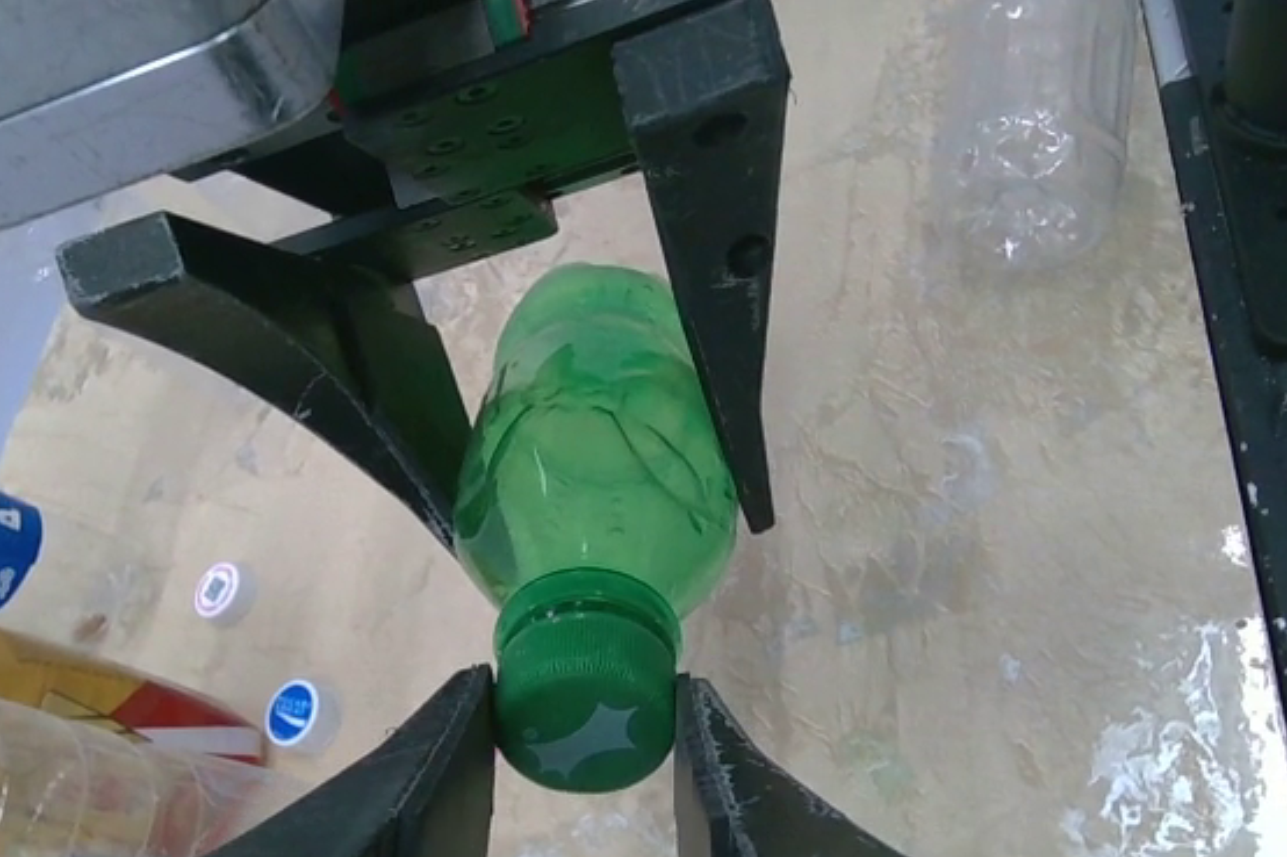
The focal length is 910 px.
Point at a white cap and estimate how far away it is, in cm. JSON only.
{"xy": [300, 718], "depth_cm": 38.5}
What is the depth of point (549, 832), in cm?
33.2
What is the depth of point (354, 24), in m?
0.12
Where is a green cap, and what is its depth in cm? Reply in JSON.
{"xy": [584, 637], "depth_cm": 13.9}
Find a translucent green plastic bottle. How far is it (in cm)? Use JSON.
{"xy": [595, 521], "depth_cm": 16.4}
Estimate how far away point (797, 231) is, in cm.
39.6
